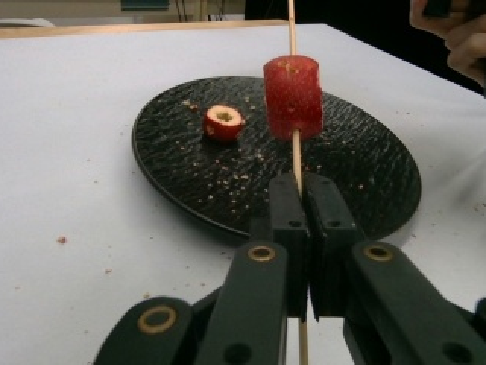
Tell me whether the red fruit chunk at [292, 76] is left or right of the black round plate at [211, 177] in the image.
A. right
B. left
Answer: A
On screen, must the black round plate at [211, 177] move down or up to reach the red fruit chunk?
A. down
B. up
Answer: B
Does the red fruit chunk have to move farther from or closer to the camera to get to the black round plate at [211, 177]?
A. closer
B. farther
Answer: B
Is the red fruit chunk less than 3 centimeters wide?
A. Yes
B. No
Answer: A
